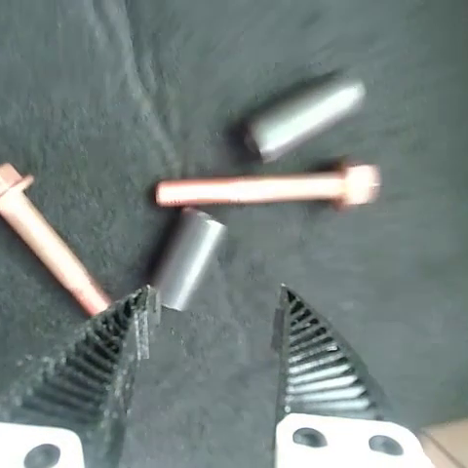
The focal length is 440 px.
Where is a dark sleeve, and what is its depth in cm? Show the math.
Location: (189, 258)
Edge pixels: (164, 306), (207, 213)
Size in pixels = sqrt((207 - 164)^2 + (306 - 213)^2) = 102 px
True size: about 4.2 cm
Depth = focal length * true size / size in pixels = 440 * 4.2 / 102 = 18.1 cm
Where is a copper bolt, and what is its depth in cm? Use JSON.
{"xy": [39, 237], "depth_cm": 16.6}
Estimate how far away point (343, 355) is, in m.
0.096
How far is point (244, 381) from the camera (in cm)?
20.5
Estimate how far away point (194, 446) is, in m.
0.205
